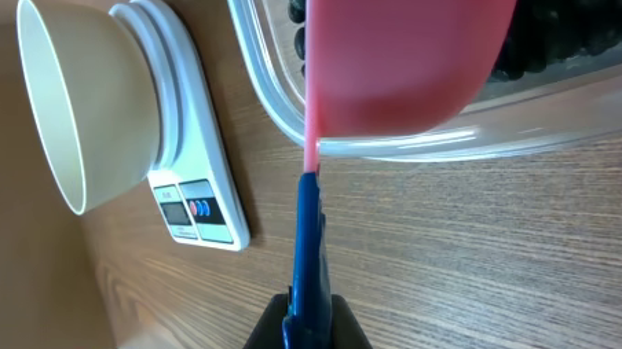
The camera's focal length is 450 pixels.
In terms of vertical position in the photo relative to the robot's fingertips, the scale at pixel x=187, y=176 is further up.
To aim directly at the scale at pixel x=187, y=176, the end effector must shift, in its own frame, down.
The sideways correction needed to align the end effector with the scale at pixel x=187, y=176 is 102 mm to the left.
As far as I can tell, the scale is 365 mm from the camera.
